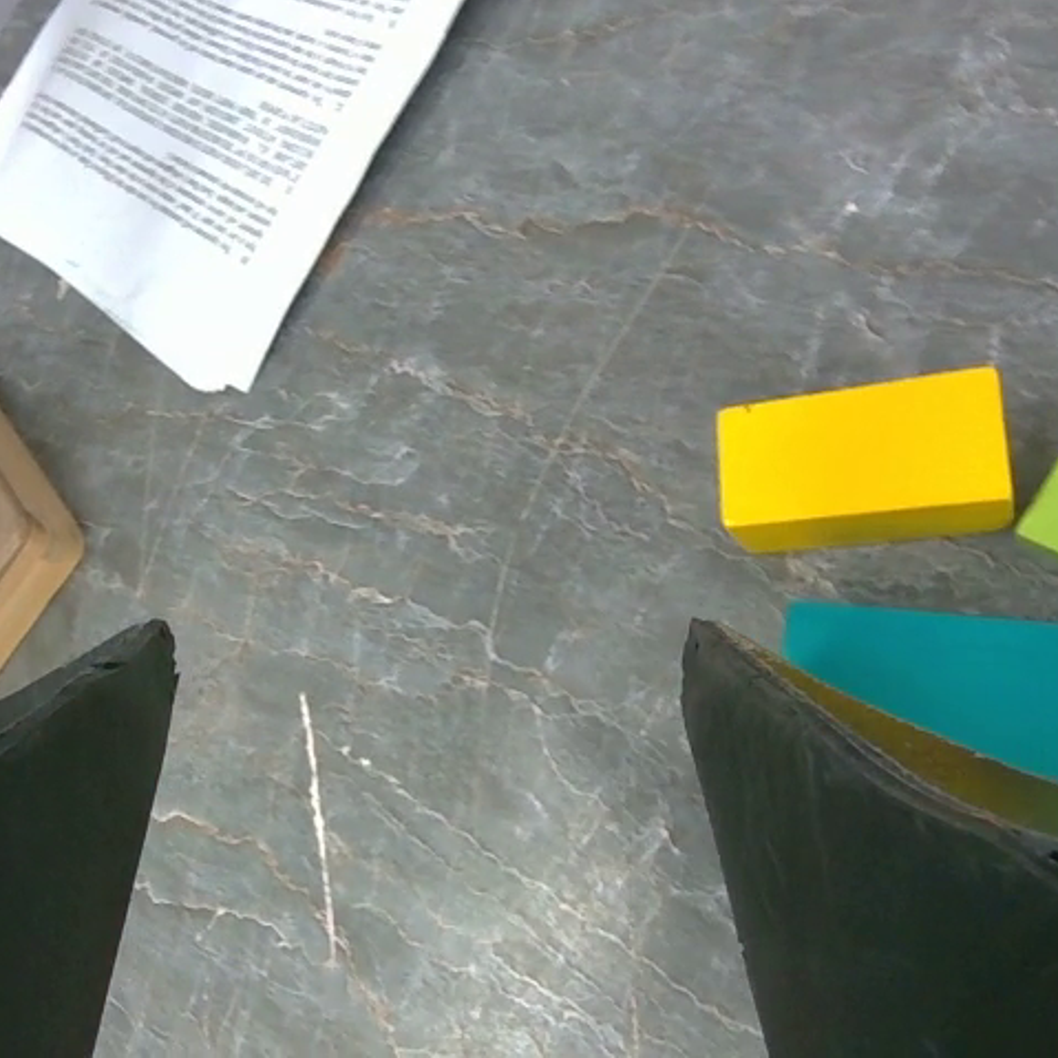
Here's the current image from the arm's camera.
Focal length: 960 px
- Give a pixel on a teal block, and its distance along the optical axis in m.
- (950, 688), 0.16 metres
- Locate a yellow block and estimate the distance from the camera (m).
- (862, 458), 0.18 metres
